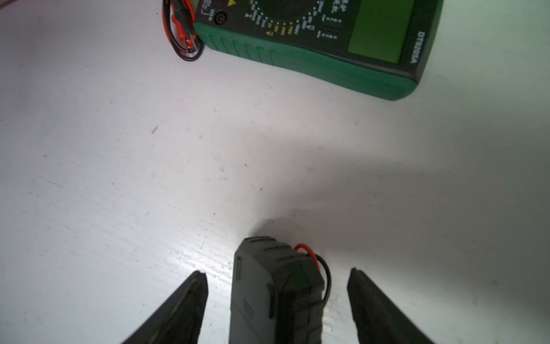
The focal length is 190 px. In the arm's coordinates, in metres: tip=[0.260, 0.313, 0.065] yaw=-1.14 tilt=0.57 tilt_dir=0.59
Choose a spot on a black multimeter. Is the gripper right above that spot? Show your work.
Black multimeter: pixel (276, 291)
Going straight down, the gripper lands at: (277, 280)
Error right in the picture ~ 0.001 m
Error up in the picture ~ -0.004 m
Picture right, in the arm's axes = (cos(yaw), sin(yaw)) = (cos(-1.14), sin(-1.14)) = (0.418, -0.909)
Picture up, in the arm's axes = (-sin(yaw), cos(yaw)) = (0.909, 0.418)
Move = error right * picture right + error up * picture up = 0.001 * (0.418, -0.909) + (-0.004) * (0.909, 0.418) = (-0.003, -0.003) m
Goal = tip + move = (0.260, 0.313) + (-0.003, -0.003) = (0.257, 0.310) m
Distance to move = sqrt((-0.003)**2 + (-0.003)**2) = 0.004 m
Lined up (within 0.02 m)? 0.004 < 0.02, so yes
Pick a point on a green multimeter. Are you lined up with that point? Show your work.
Green multimeter: pixel (312, 44)
Going straight down, the gripper lands at: (277, 280)
Error right in the picture ~ 0.021 m
Error up in the picture ~ 0.134 m
Picture right, in the arm's axes = (cos(yaw), sin(yaw)) = (cos(-1.14), sin(-1.14)) = (0.418, -0.909)
Picture up, in the arm's axes = (-sin(yaw), cos(yaw)) = (0.909, 0.418)
Move = error right * picture right + error up * picture up = 0.021 * (0.418, -0.909) + 0.134 * (0.909, 0.418) = (0.131, 0.037) m
Goal = tip + move = (0.260, 0.313) + (0.131, 0.037) = (0.391, 0.350) m
Distance to move = sqrt(0.131**2 + 0.037**2) = 0.136 m
Lined up (within 0.02 m)? 0.136 >= 0.02, so no
